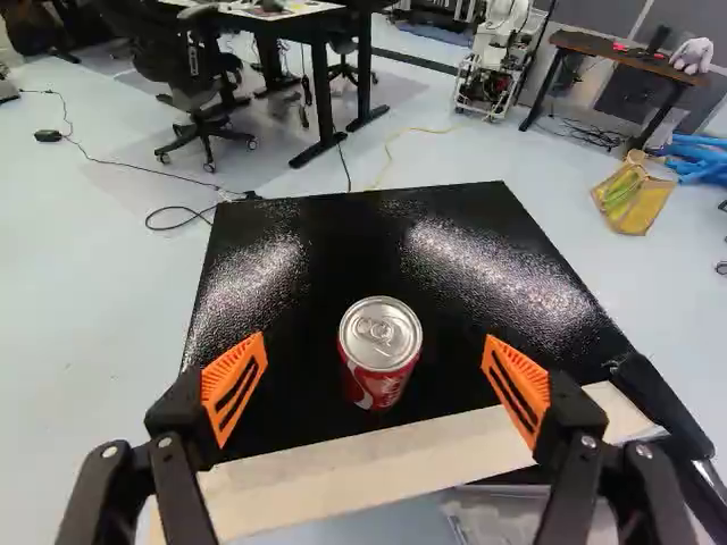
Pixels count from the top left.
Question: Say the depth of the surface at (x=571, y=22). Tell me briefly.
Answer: Looks like 2.19 m.

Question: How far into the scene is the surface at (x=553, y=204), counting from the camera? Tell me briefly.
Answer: Maybe 1.81 m.

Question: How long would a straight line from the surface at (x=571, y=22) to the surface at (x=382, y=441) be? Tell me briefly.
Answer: Around 3.46 m.

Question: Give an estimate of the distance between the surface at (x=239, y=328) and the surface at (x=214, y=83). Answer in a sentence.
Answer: I get 1.93 m.

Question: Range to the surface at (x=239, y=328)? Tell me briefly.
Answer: Roughly 0.29 m from the viewpoint.

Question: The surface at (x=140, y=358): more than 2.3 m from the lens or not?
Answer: no

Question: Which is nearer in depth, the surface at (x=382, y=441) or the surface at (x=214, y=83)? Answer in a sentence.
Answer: It's the surface at (x=382, y=441).

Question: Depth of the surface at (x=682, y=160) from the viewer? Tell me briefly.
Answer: About 2.20 m from the camera.

